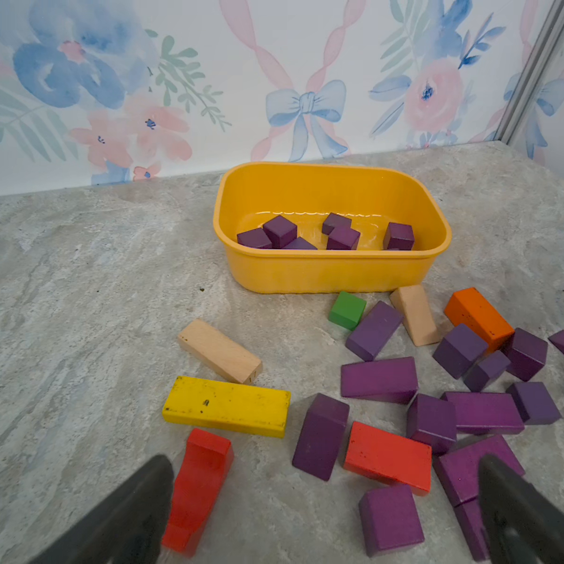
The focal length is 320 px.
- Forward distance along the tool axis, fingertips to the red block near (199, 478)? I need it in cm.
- 6.7 centimeters.
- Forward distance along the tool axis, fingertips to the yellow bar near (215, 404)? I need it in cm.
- 11.1 centimeters.
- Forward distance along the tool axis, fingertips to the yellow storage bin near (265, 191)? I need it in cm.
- 34.5 centimeters.
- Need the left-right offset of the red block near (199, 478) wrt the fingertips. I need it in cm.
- 8.2 centimeters to the left.
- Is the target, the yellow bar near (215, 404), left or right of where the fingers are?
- Left.
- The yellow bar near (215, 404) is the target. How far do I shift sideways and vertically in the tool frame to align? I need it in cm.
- 8.3 centimeters to the left, then 9.2 centimeters down.
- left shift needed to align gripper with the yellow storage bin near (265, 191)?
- Yes.
